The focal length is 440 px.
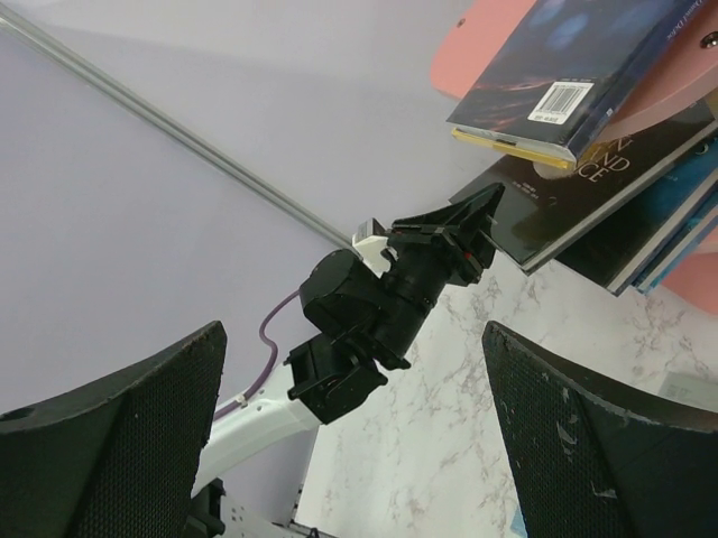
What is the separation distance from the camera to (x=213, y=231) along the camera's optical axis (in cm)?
103.5

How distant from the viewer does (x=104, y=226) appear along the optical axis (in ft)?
2.904

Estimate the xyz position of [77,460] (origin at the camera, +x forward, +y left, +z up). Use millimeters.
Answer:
(71, 46, -31)

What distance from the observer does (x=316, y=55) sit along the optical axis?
0.781m

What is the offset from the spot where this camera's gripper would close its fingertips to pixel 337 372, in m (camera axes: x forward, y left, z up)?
(0.259, 0.016, -0.075)

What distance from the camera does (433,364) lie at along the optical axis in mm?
819

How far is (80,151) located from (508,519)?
1011 millimetres

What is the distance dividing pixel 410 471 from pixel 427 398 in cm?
12.7

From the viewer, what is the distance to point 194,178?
103.6cm

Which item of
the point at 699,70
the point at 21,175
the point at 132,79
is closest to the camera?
the point at 699,70

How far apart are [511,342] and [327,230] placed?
3.674ft

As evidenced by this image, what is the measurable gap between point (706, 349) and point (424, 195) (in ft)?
2.109

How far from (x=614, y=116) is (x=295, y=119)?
73.2 centimetres

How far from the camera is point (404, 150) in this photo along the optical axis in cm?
93.1

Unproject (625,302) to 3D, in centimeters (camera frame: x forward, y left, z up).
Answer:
(60.0, -37.1, -4.5)

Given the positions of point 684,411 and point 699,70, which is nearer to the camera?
point 684,411

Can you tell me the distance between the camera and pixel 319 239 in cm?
123.4

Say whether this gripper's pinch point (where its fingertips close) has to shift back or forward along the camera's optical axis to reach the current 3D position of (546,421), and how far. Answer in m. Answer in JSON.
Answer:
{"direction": "back", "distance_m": 0.052}

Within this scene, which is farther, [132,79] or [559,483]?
[132,79]

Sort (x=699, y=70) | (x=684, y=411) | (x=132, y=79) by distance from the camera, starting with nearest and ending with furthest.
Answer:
1. (x=684, y=411)
2. (x=699, y=70)
3. (x=132, y=79)

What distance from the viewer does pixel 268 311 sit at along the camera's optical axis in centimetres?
107.8

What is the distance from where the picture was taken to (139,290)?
0.899 meters

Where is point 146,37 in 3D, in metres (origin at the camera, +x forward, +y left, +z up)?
(0.829, 0.402, 0.445)

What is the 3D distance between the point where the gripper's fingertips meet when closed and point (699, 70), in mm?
277

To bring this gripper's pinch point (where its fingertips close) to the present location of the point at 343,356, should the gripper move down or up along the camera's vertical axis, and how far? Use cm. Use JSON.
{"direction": "down", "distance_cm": 6.3}

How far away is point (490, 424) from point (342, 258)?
0.428 metres

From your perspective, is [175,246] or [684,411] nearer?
[684,411]
